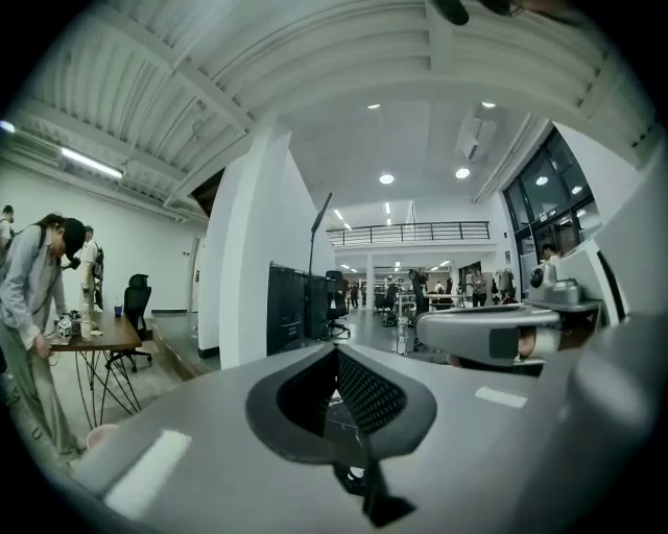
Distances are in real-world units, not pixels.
line length point (x=215, y=239) to point (x=332, y=120) - 4.8 m
d(point (x=452, y=193), point (x=467, y=225)) - 1.6 m
sensor-to-point (x=215, y=239) distance - 1.5 m
distance camera to point (x=467, y=225) - 5.3 m
dist point (x=378, y=168) to point (x=284, y=323) - 6.2 m
point (x=332, y=120) depth - 3.7 m
point (x=284, y=323) distance to camera - 1.4 m
